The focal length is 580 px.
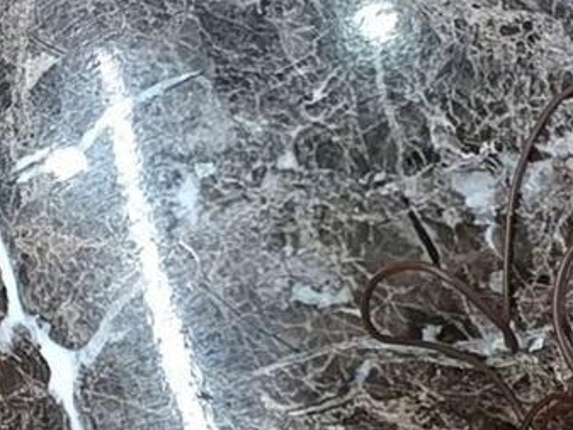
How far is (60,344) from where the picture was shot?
0.169 meters

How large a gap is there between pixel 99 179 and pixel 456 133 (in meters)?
0.107

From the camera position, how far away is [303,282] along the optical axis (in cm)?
15.4

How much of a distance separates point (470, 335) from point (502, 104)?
6.2 cm

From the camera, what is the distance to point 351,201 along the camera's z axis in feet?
0.506

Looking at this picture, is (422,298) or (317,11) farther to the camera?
(317,11)

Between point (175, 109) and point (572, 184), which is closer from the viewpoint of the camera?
point (572, 184)

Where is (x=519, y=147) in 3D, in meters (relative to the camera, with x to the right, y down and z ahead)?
(0.061, -0.018, 0.145)

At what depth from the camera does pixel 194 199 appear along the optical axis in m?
0.165

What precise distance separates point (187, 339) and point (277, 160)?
0.183ft

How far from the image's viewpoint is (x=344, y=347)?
148 millimetres

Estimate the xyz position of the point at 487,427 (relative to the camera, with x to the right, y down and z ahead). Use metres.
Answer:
(0.051, 0.054, 0.136)

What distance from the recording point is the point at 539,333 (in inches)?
5.36

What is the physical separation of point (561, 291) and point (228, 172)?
9.6cm

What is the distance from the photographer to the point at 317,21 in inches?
6.51

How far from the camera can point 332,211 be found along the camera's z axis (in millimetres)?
155

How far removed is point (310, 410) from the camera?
0.147 metres

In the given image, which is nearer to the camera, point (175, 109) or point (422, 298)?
point (422, 298)

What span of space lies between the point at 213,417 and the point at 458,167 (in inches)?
3.72

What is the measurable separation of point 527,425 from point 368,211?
70mm

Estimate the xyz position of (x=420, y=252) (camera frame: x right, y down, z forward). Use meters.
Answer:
(0.035, 0.010, 0.147)
